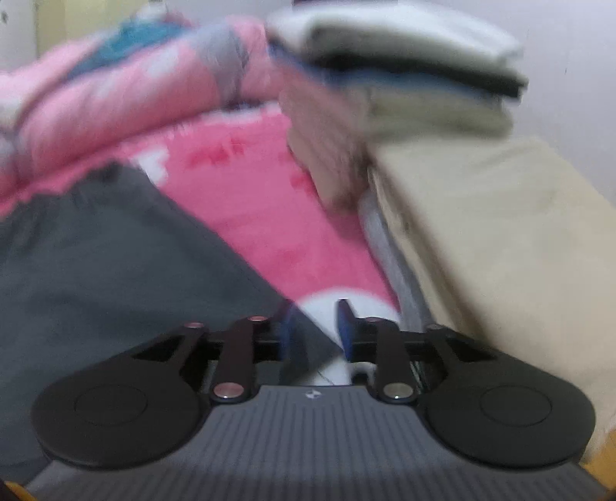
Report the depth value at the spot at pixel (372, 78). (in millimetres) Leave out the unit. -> 179
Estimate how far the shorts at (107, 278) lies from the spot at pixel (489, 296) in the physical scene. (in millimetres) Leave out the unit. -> 285
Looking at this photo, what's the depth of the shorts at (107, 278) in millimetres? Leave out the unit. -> 214
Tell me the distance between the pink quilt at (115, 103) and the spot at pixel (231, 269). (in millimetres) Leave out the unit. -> 595
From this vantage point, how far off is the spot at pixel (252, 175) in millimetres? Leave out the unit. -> 393
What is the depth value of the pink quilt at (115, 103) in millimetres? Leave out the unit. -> 493
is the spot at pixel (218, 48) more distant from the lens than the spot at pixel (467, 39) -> Yes.
